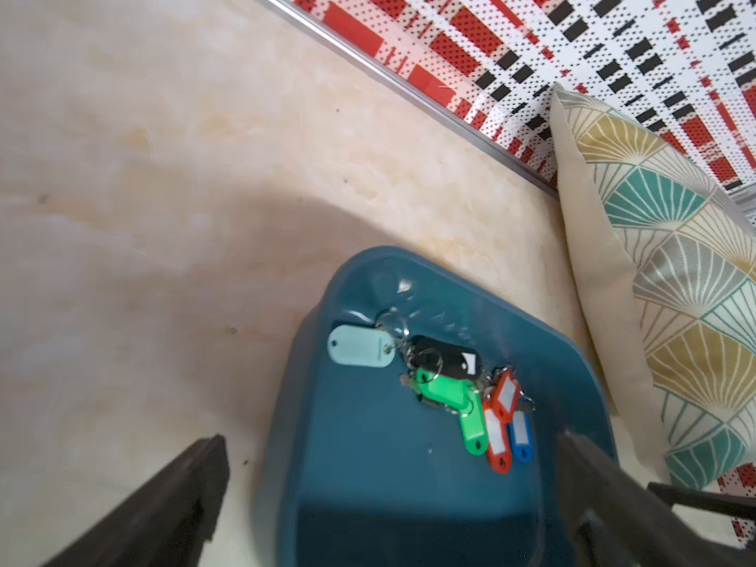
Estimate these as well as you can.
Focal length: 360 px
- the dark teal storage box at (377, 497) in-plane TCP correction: Left by 0.006 m, down by 0.121 m
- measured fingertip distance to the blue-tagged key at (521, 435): 0.234 m
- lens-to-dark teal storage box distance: 0.205 m
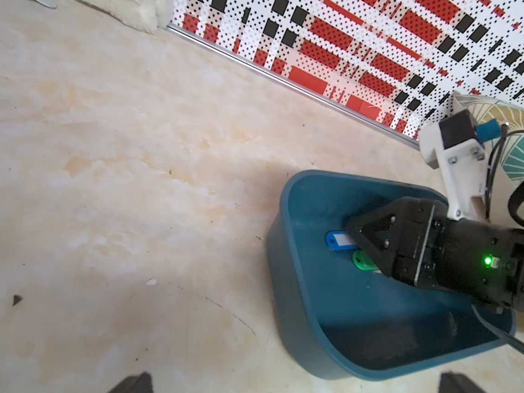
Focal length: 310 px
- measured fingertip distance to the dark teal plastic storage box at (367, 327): 0.218 m
